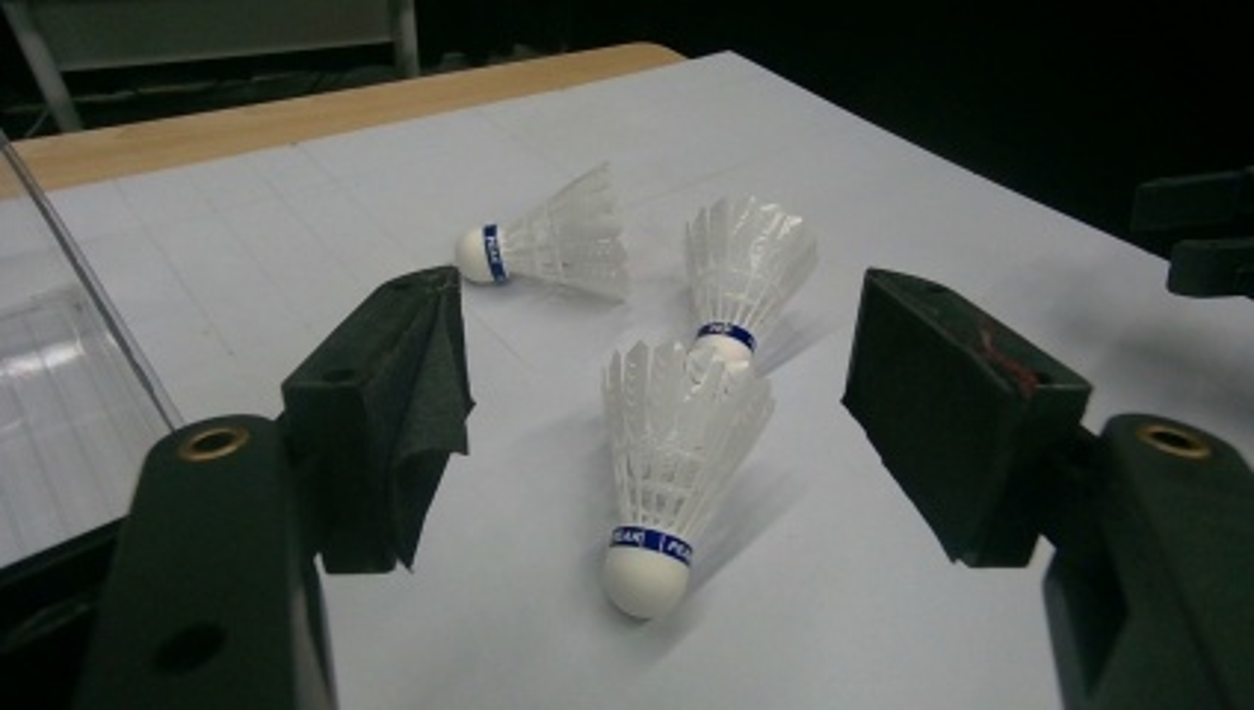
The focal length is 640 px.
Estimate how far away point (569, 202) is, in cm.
27.9
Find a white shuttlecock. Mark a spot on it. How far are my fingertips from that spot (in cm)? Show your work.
Where the fingertips would meet: at (656, 327), depth ≈ 10.8 cm
White shuttlecock: at (690, 406), depth ≈ 20.0 cm
Ahead = object depth - fingertip depth = 20.0 - 10.8 = 9.2 cm
Right of the fingertips ≈ 1.5 cm
Down from the fingertips ≈ 2.1 cm
Distance = √(ahead² + right² + down²) = √(9.2² + 1.5² + 2.1²) = 9.6 cm
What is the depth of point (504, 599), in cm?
19.6
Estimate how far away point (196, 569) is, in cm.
5.5
